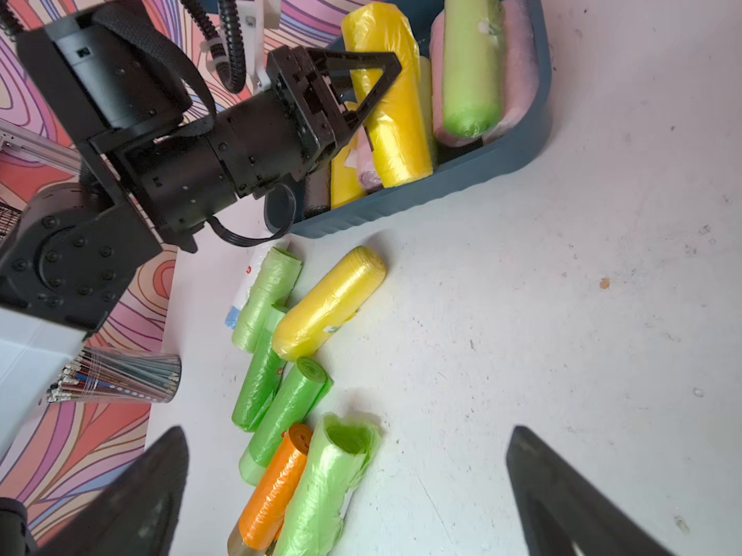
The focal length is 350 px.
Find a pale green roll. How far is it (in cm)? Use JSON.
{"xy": [473, 12], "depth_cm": 30.1}
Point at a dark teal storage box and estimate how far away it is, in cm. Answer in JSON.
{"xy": [484, 162], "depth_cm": 28.9}
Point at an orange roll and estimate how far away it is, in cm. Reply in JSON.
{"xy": [260, 522], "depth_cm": 37.3}
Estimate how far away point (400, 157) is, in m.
0.284
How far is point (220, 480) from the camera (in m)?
0.500
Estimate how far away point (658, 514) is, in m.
0.211
